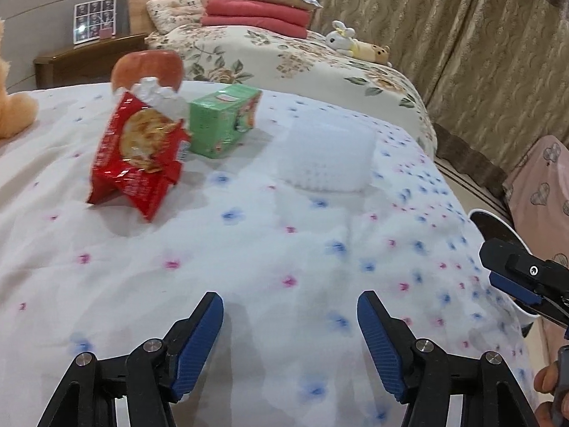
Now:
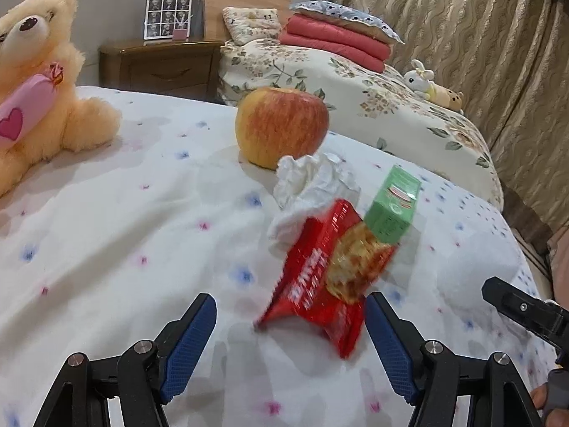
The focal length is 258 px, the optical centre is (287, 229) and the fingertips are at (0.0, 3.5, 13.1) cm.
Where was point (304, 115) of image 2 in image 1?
[150, 62]
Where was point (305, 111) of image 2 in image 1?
[150, 59]
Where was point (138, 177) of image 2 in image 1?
[44, 141]
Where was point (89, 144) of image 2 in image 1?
[16, 129]
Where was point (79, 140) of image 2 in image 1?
[9, 127]
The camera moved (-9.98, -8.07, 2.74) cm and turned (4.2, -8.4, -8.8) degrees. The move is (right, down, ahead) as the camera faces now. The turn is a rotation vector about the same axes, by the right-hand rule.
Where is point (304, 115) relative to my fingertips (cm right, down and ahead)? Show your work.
Same point in image 1: (150, 62)
Lens distortion: too large to triangulate
Depth by eye: about 20.5 cm
Right of the camera: about 1.4 cm
Down from the camera: about -9.8 cm
Offset = (right, down, depth) - fingertips = (1.4, -9.8, 20.5) - (0.0, 3.5, 13.1) = (1.4, -13.3, 7.4) cm
Between the fingers? no
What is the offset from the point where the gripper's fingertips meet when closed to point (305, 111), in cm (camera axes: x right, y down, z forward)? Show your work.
Same point in image 1: (150, 59)
Lens distortion: too large to triangulate
Depth by eye: about 20.5 cm
Right of the camera: about 1.5 cm
Down from the camera: about -10.2 cm
Offset = (right, down, depth) - fingertips = (1.5, -10.2, 20.5) - (0.0, 3.5, 13.1) = (1.5, -13.7, 7.4) cm
Between the fingers? no
